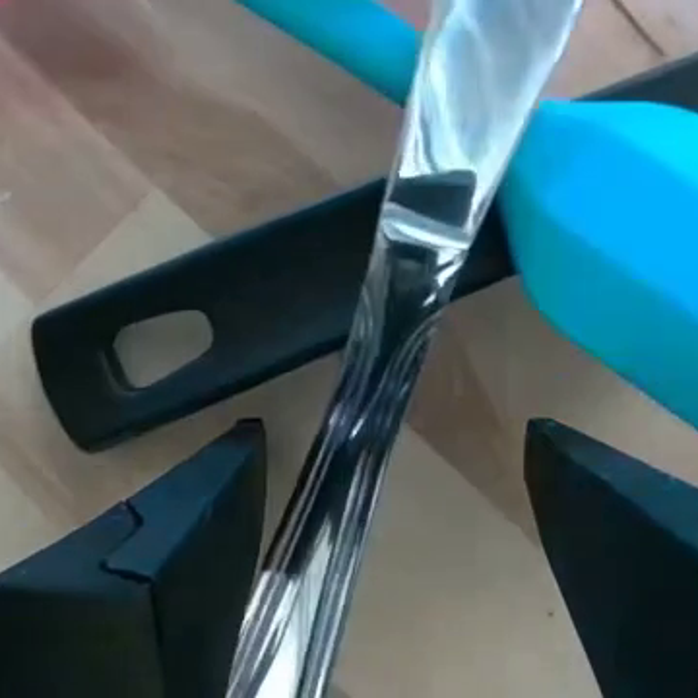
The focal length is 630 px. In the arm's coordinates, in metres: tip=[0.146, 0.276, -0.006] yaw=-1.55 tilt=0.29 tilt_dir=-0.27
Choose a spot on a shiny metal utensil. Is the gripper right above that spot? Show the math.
Shiny metal utensil: at (402, 291)
Where the gripper would land: (408, 446)
Offset right in the picture ≈ -0.004 m
Offset up in the picture ≈ 0.027 m
Picture right, in the arm's axes = (cos(yaw), sin(yaw)) = (cos(-1.55), sin(-1.55)) = (0.021, -1.000)
Picture up, in the arm's axes = (-sin(yaw), cos(yaw)) = (1.000, 0.021)
Move = offset right * picture right + offset up * picture up = -0.004 * (0.021, -1.000) + 0.027 * (1.000, 0.021) = (0.027, 0.005) m
Target = tip + move = (0.146, 0.276) + (0.027, 0.005) = (0.173, 0.281) m
Length of the move = sqrt(0.027^2 + 0.005^2) = 0.027 m
Lined up (within 0.02 m)? 0.027 >= 0.02, so no
